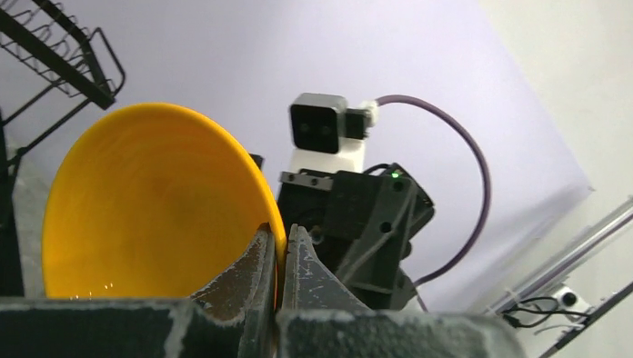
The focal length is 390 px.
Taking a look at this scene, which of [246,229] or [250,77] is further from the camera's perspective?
[250,77]

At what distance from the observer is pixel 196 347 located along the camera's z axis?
38mm

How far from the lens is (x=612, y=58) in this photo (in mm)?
887

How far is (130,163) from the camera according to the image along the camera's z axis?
0.18m

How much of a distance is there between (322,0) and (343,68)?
0.449 feet

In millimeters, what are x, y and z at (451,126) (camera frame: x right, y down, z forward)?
(274, -106, 809)

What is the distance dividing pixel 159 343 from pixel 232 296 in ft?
0.16

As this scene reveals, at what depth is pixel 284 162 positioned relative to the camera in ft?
2.51

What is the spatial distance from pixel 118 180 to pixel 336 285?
139 millimetres

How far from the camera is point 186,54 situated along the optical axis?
0.75m

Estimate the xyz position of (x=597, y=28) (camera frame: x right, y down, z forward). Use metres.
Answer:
(0.615, -0.329, 0.880)

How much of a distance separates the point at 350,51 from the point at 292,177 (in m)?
0.53

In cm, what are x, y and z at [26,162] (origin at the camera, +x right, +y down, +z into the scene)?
(-51.5, -3.0, 67.4)

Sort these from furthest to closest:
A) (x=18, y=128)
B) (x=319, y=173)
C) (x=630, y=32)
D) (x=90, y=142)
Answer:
(x=630, y=32), (x=18, y=128), (x=319, y=173), (x=90, y=142)

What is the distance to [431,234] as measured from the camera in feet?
2.64

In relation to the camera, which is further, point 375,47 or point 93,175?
point 375,47

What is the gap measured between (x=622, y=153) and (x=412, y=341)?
3.625 feet

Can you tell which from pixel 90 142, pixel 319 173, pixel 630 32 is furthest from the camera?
pixel 630 32

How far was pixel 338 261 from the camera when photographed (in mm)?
275

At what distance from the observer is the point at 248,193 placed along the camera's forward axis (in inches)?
6.45

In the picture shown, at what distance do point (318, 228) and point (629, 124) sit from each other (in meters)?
0.94

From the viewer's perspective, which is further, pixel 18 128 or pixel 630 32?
pixel 630 32

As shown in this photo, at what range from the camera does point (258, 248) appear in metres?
0.11
